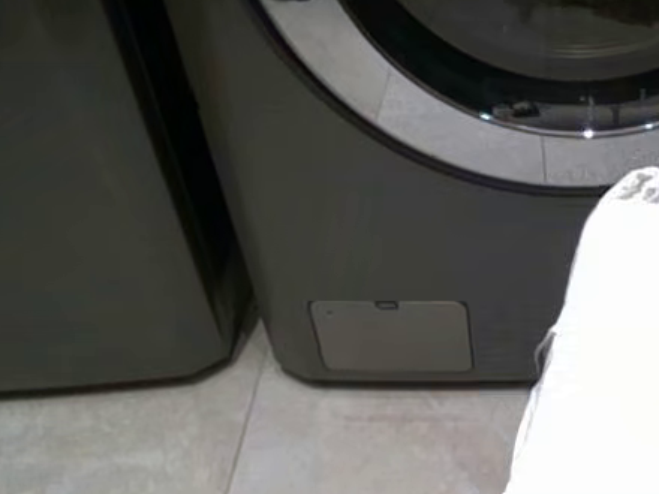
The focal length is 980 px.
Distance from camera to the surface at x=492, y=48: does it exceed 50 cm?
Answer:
yes
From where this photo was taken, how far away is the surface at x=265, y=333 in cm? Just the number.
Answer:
122.1
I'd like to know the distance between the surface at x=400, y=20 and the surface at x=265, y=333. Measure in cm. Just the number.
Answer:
52.2
